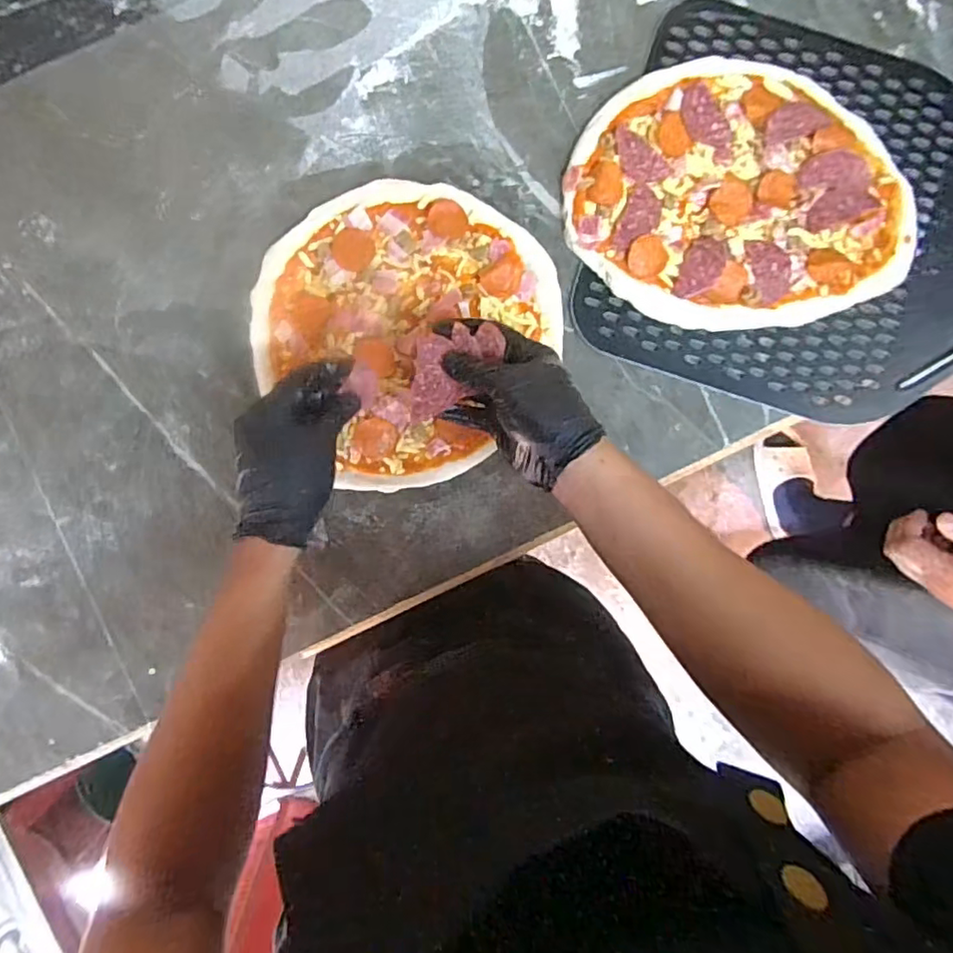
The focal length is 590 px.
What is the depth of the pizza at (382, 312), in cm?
54.5
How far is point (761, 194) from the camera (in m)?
0.54
